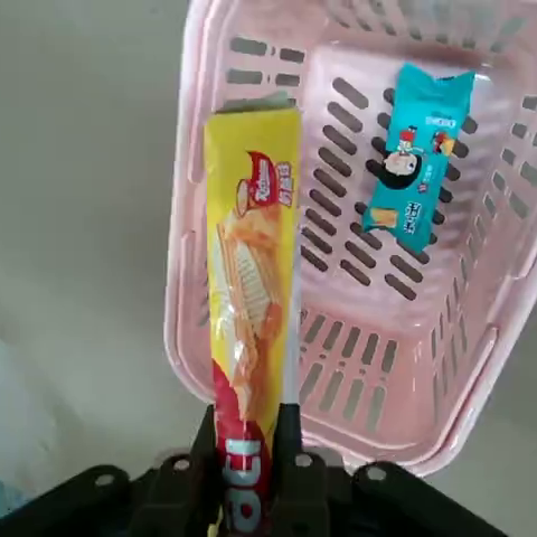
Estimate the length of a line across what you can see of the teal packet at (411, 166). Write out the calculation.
True size: about 11.2 cm
Edges: (392, 234), (437, 79)
Apparent size = sqrt((437 - 392)^2 + (234 - 79)^2) = 161 px
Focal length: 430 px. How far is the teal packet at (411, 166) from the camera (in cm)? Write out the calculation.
Depth = focal length * true size / apparent size = 430 * 11.2 / 161 = 29.9 cm
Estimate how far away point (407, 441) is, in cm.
27.7
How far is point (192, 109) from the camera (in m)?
0.231
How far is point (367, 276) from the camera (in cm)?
39.1
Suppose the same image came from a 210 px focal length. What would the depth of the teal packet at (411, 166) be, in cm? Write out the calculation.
Depth = focal length * true size / apparent size = 210 * 11.2 / 161 = 14.6 cm
